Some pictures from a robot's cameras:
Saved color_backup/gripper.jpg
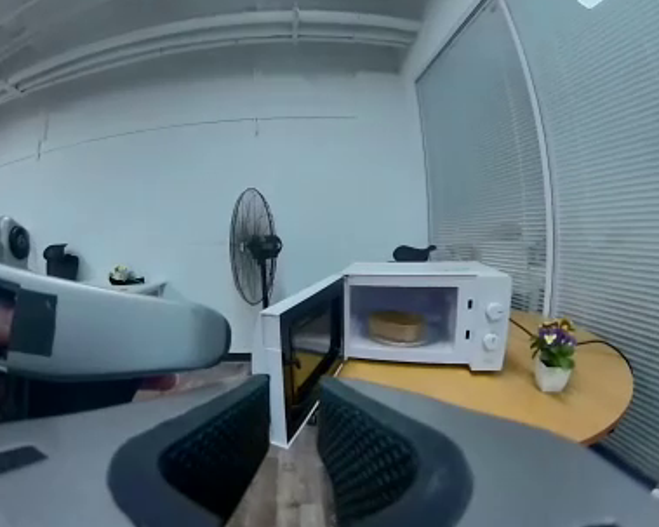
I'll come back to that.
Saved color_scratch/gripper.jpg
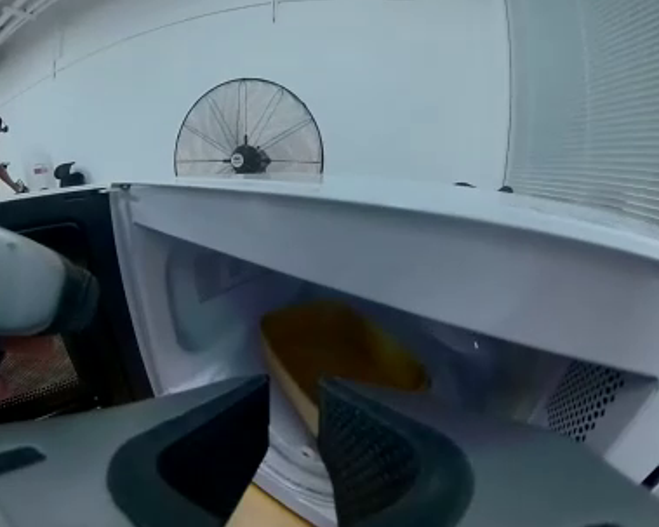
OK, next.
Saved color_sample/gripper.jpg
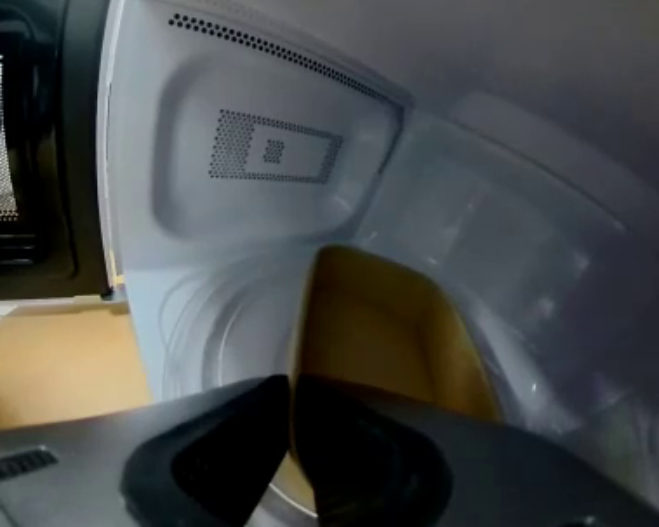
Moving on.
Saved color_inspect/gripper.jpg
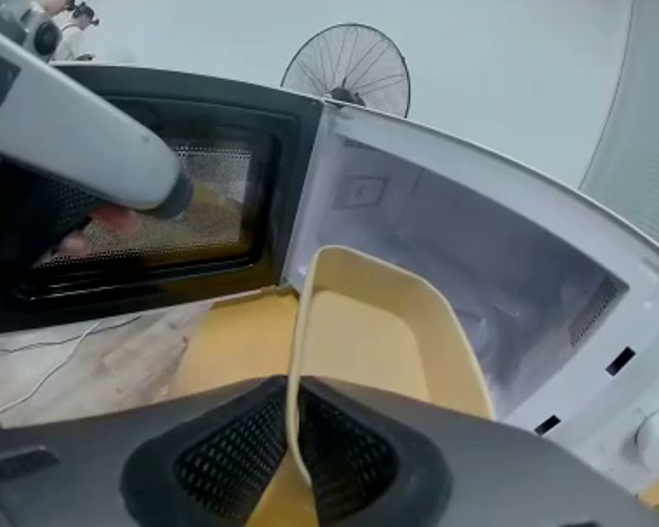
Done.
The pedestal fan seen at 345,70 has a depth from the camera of 1.29 m.
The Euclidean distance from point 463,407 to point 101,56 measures 4.21 m.
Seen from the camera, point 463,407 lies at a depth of 0.15 m.
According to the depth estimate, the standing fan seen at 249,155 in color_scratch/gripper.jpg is 1.17 m from the camera.
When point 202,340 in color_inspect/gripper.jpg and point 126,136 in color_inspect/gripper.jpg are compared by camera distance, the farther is point 202,340 in color_inspect/gripper.jpg.
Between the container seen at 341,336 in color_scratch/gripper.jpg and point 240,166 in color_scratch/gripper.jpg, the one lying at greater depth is point 240,166 in color_scratch/gripper.jpg.
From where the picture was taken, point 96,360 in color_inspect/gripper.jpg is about 0.75 m away.
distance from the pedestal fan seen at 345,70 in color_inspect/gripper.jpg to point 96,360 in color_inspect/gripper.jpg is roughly 1.87 m
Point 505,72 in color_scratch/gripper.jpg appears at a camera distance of 1.09 m.
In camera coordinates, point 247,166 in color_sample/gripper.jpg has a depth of 0.20 m.
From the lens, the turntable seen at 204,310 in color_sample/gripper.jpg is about 0.17 m away.
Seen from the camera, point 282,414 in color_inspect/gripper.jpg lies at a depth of 0.10 m.
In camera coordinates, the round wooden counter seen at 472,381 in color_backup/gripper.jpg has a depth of 0.58 m.
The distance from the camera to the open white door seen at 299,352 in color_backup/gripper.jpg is 0.43 m.
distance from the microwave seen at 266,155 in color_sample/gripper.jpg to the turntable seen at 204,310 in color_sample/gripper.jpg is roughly 0.14 m
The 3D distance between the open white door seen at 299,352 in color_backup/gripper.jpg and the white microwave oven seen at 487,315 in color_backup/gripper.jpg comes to 0.45 m.
